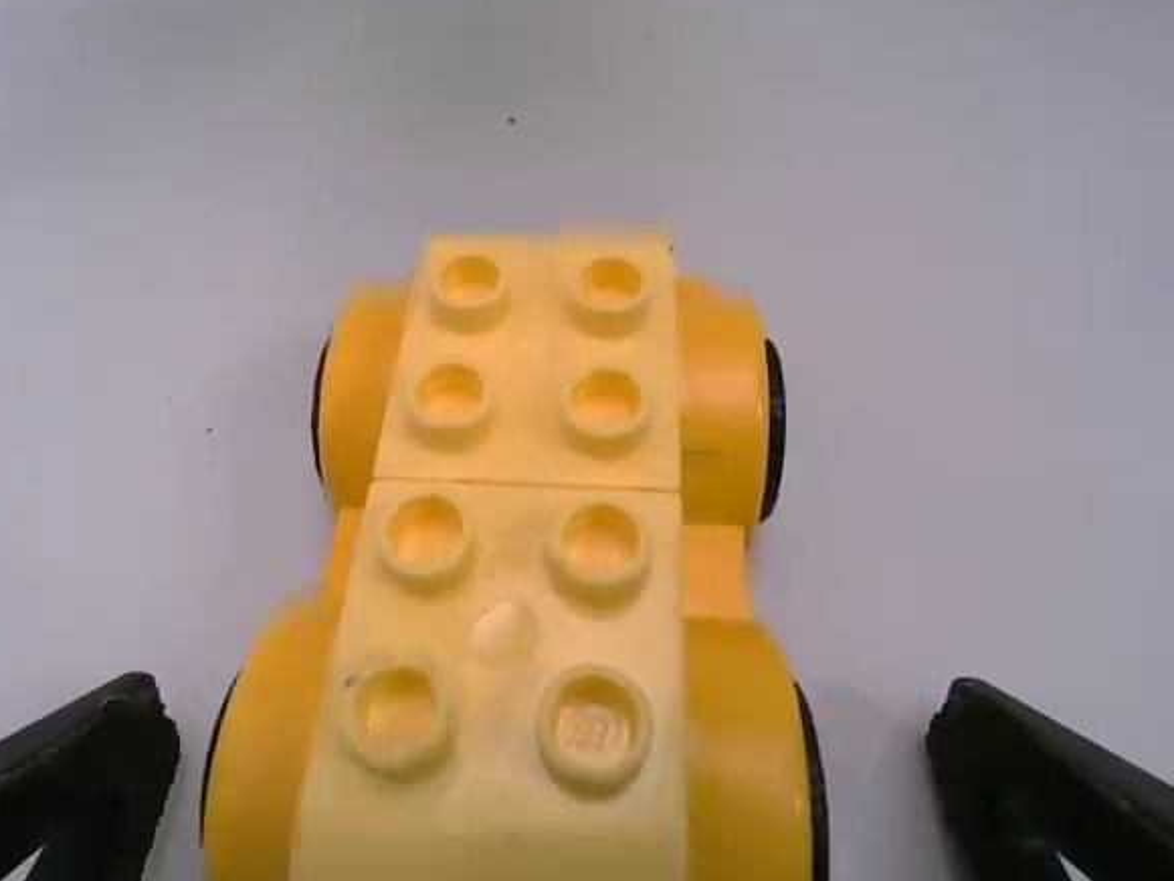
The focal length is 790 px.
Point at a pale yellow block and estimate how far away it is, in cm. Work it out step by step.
Position in the image: (498, 770)
Edges: (322, 697), (681, 697)
Size in pixels = 681 - 322 = 359 px
Physical size: about 3.1 cm
Distance = focal length * physical size / size in pixels = 790 * 3.1 / 359 = 6.8 cm
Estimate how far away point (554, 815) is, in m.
0.063
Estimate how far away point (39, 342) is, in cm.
14.4
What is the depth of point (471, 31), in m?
0.194
